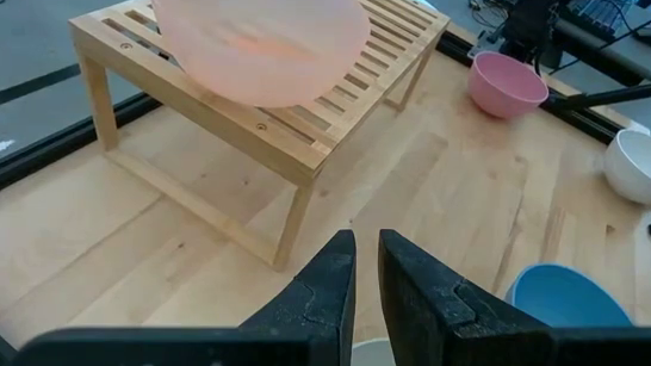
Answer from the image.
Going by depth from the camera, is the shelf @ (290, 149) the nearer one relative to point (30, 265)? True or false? True.
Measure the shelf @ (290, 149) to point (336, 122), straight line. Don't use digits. Six centimetres.
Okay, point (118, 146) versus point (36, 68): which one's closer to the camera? Point (118, 146).
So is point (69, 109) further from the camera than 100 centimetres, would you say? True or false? True.
